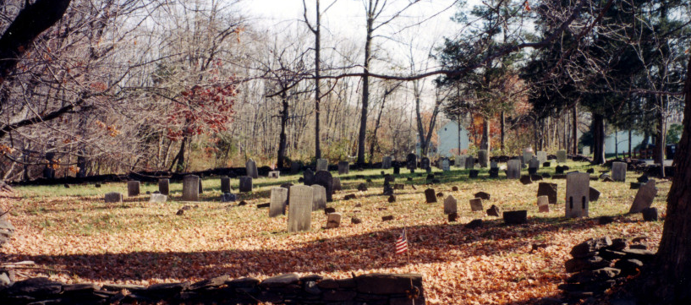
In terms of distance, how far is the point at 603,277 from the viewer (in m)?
5.81

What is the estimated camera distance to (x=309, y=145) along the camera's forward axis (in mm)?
39548

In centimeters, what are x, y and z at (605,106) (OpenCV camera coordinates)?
(1234, -220, 2279)

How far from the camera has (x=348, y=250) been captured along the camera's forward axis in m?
9.40

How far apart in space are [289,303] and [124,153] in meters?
6.18

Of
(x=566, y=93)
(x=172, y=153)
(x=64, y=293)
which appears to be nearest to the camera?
(x=64, y=293)

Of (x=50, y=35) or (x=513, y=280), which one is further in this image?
(x=50, y=35)

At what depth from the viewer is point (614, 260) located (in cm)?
615

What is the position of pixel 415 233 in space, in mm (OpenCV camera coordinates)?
(1501, 1733, 10391)

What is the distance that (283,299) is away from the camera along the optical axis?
20.4 ft

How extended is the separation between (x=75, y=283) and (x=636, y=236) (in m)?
8.72

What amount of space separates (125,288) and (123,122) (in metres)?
10.3

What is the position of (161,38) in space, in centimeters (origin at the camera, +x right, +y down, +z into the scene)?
(-475, -294, 1266)

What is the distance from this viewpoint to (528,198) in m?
13.9

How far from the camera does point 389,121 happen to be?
47641 mm

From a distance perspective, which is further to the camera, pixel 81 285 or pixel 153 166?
pixel 153 166

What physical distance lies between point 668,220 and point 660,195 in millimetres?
9743

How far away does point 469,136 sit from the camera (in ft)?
156

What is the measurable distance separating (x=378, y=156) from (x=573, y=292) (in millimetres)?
29443

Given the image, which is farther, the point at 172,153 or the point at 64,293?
the point at 172,153

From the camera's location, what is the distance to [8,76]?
6.72 metres

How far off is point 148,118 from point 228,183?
249 inches

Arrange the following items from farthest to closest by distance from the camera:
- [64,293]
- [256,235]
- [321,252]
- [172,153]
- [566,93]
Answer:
[172,153], [566,93], [256,235], [321,252], [64,293]
